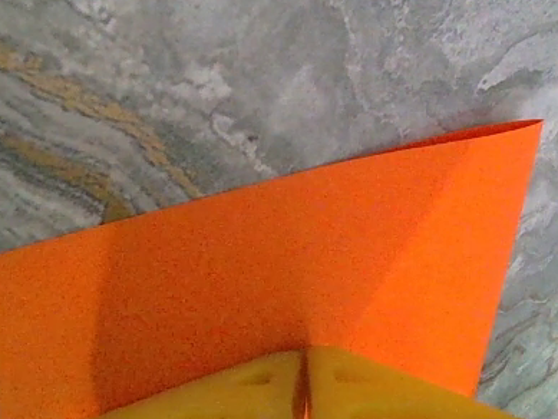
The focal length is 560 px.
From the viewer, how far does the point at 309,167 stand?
0.079 metres

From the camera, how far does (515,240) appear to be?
0.130 m

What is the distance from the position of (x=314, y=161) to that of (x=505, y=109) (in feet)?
0.161

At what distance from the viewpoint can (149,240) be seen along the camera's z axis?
6.6cm

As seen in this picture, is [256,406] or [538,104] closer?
[256,406]

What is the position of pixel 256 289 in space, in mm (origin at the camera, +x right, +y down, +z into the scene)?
(-3, 11, 80)

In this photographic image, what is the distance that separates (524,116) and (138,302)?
8.5 cm

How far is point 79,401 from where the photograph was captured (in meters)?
0.069

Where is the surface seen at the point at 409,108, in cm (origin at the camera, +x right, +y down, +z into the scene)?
(2.1, -1.6, 8.8)

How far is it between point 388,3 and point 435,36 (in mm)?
13

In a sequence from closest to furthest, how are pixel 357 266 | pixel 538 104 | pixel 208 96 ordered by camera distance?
pixel 208 96
pixel 357 266
pixel 538 104

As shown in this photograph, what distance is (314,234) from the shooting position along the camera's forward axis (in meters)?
0.083

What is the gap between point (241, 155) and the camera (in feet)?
0.231

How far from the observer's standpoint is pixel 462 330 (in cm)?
12.3

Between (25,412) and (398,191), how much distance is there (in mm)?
60

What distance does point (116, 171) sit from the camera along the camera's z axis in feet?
0.200

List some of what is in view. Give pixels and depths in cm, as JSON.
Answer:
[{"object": "paper", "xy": [297, 236], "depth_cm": 8.1}]

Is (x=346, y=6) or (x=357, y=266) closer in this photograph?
(x=346, y=6)
